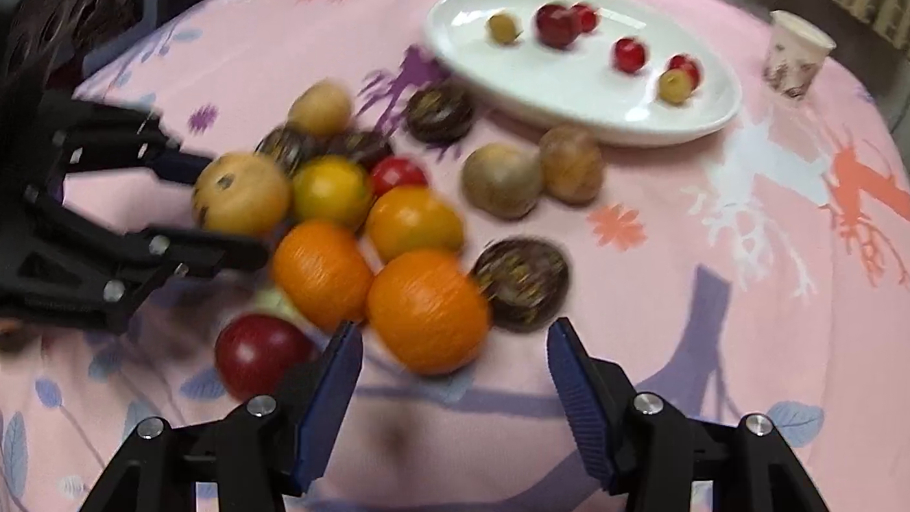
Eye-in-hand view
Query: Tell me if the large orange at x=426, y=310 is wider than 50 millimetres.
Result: no
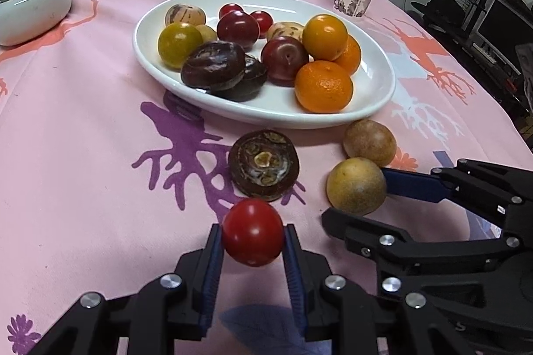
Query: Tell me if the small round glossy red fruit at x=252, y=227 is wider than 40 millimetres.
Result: no
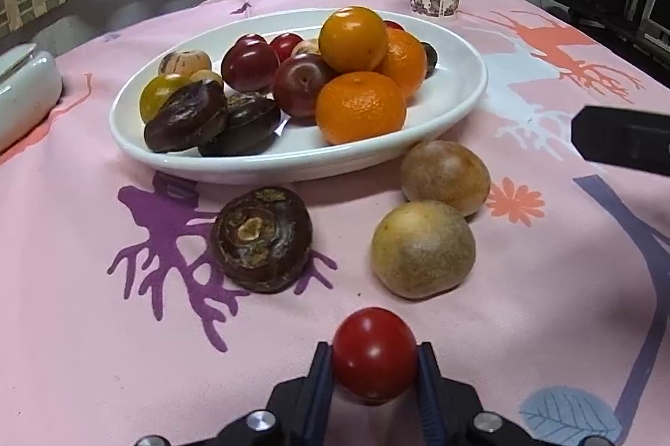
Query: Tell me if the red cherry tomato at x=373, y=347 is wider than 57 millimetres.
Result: no
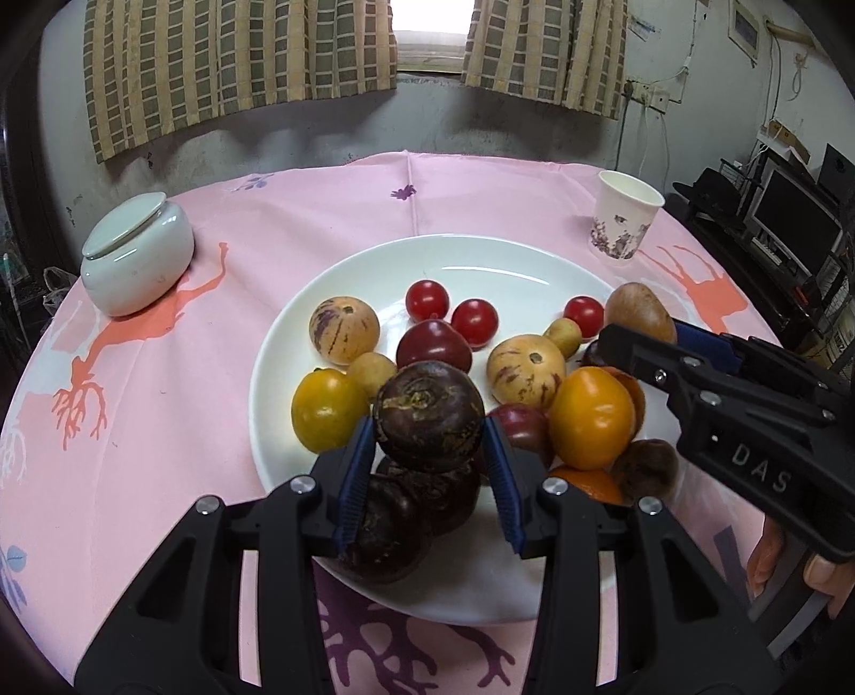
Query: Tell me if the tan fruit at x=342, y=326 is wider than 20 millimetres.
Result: yes
